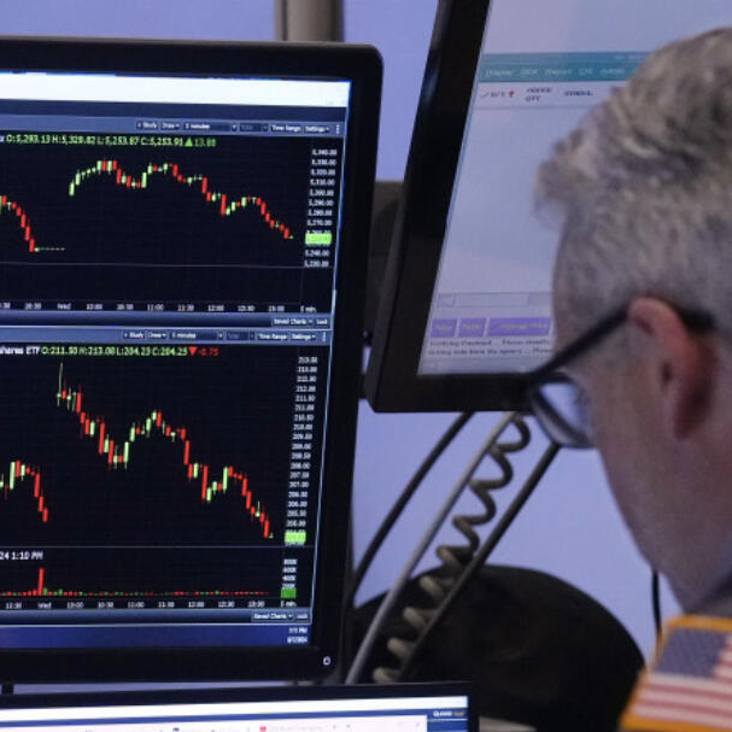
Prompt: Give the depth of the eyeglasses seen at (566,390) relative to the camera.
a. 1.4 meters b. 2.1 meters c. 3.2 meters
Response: a.

